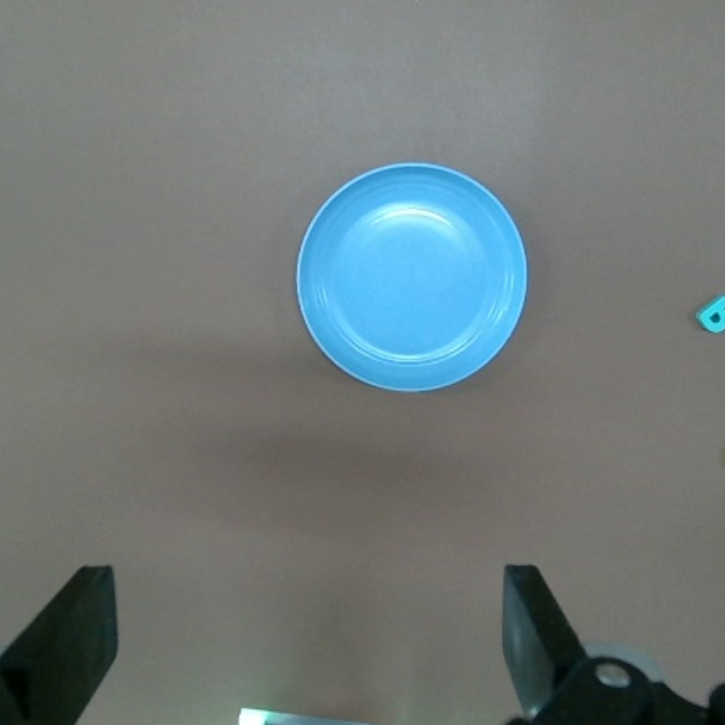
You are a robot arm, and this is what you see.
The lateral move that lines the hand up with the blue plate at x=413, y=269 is 6cm right.
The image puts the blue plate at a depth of 58cm.
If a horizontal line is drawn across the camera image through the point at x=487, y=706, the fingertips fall above it.
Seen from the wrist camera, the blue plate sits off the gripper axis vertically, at 8cm up.
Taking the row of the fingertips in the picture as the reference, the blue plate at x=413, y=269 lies above it.
